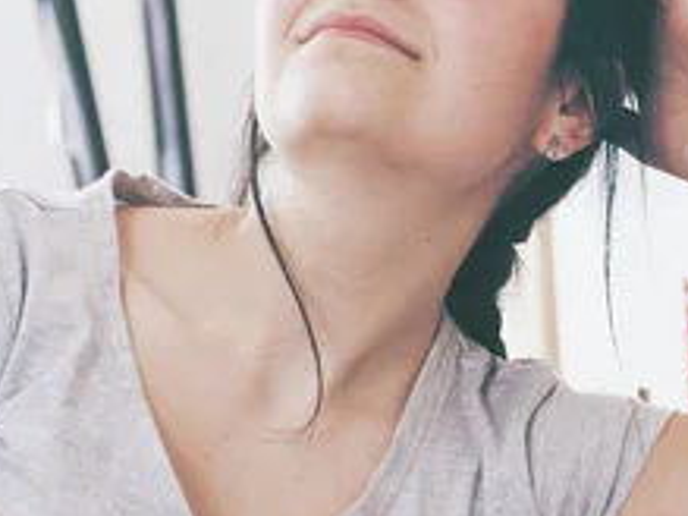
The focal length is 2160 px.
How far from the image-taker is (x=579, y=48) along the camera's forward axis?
1.36 meters

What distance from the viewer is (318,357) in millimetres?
1307

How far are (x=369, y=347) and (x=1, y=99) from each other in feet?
5.67

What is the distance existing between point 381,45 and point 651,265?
1.33 metres

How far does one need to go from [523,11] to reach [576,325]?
1.35 m

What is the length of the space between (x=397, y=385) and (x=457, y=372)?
0.04 metres

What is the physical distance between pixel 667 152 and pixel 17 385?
0.49 metres

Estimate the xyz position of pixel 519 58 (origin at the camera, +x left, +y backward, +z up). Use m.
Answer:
(-0.10, -1.30, 0.12)

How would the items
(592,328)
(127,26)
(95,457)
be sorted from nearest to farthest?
(95,457) → (592,328) → (127,26)

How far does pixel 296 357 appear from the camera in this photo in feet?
4.30

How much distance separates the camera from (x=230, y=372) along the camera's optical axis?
4.23ft

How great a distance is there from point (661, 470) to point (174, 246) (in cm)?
32

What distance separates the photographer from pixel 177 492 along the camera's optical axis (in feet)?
3.95

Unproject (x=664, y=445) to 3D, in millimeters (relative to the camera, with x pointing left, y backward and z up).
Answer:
(-195, -1343, -114)

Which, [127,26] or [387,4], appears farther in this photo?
[127,26]

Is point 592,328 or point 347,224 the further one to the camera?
point 592,328

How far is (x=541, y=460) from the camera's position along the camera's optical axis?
4.32ft

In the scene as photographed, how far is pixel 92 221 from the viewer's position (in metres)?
1.32

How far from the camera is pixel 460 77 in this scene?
49.7 inches

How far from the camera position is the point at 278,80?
1249 millimetres

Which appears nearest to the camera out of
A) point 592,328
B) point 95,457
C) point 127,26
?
point 95,457

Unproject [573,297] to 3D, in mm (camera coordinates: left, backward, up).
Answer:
(-273, -2614, -46)
